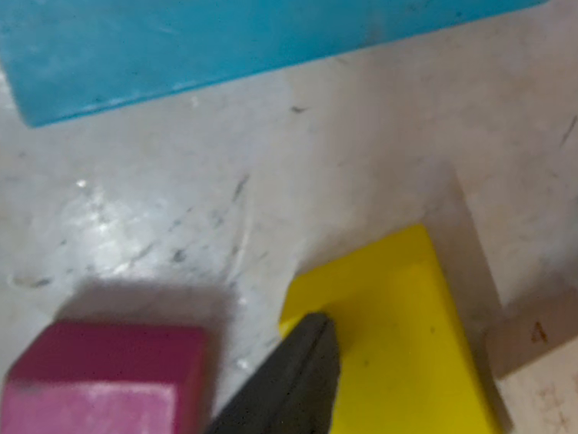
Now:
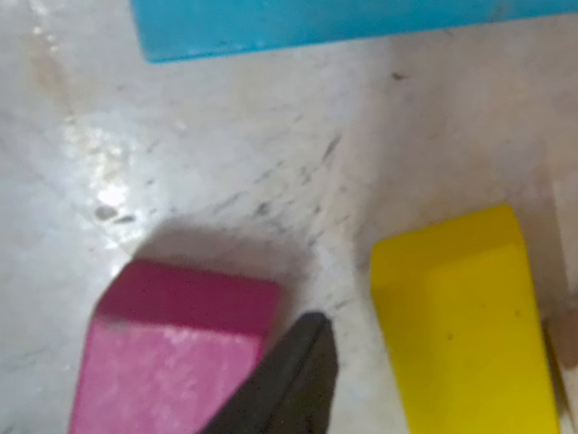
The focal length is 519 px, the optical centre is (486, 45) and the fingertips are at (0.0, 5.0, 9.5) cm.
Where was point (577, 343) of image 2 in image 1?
[510, 352]
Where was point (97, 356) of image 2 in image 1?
[13, 422]
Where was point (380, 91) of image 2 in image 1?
[282, 125]
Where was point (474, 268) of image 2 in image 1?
[388, 290]
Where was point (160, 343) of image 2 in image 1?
[76, 401]
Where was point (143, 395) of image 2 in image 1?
out of view
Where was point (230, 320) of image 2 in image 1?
[151, 370]
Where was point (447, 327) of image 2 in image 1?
[363, 353]
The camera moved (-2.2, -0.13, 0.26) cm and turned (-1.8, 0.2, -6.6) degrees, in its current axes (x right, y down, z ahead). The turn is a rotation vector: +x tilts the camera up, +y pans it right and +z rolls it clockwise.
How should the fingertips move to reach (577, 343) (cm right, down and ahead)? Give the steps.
In image 1: (510, 352)
Lens distortion: small
Corrected for the turn = (510, 352) rotated by (1.8, -0.2, 6.6) degrees = (474, 331)
Disparity in x = 474 - 577 = -103 px
Pixels from centre = 474 - 486 = -12 px
Depth = (focal length * move right - pixels from centre * move ahead) / disparity = (519 * (-2.2) - (-12) * 0.26) / (-103) = (-1141.8 - (-3.12)) / (-103) = -1138.68 / (-103) = 11.1 cm
Right of the camera ~ 1.9 cm
Down from the camera ~ 6.0 cm
Offset = (right, down, depth) - fingertips = (1.9, 6.0, 11.1) - (0.0, 5.0, 9.5) = (1.9, 1.0, 1.6) cm
Would closing now pinch that exact spot? maybe
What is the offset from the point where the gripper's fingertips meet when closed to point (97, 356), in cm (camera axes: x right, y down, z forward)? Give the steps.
In image 1: (13, 422)
Lens distortion: small
Corrected for the turn = (13, 422) rotated by (1.8, -0.2, 6.6) degrees = (-19, 343)
Disparity in x = -19 - 97 = -116 px
Pixels from centre = -19 - 486 = -505 px
Depth = (focal length * move right - pixels from centre * move ahead) / disparity = (519 * (-2.2) - (-505) * 0.26) / (-116) = (-1141.8 - (-131.3)) / (-116) = -1010.5 / (-116) = 8.7 cm
Right of the camera ~ -6.6 cm
Down from the camera ~ 4.9 cm
Offset = (right, down, depth) - fingertips = (-6.6, 4.9, 8.7) - (0.0, 5.0, 9.5) = (-6.6, -0.1, -0.8) cm
Would closing now pinch that exact spot? no
